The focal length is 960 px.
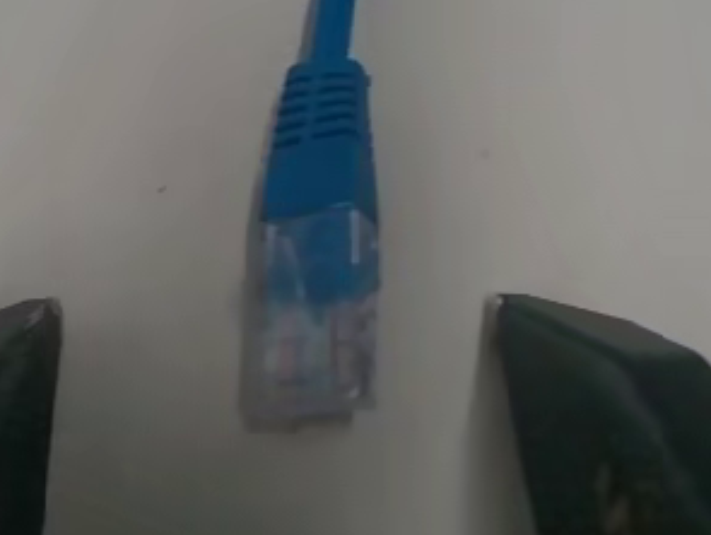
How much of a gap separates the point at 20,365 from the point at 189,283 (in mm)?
25

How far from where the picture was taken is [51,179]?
0.108m

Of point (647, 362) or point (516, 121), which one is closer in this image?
point (647, 362)

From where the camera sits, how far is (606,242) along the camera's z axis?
107 mm

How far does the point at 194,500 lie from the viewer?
9.4 centimetres

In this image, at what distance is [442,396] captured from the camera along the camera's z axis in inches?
3.94

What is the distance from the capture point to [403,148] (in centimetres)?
10.8

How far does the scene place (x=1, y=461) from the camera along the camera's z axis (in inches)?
2.84

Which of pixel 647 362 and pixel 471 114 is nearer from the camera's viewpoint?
pixel 647 362

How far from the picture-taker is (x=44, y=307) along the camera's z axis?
0.097 meters

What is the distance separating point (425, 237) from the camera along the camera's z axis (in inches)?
4.14

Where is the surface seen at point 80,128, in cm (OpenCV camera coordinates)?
(-3.3, -1.7, 11.1)

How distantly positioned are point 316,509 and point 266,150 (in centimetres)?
4.0

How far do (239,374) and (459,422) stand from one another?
2.3 centimetres

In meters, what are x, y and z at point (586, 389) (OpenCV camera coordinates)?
(0.019, 0.010, 0.083)

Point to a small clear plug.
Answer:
[309, 331]

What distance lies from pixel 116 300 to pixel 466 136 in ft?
0.141
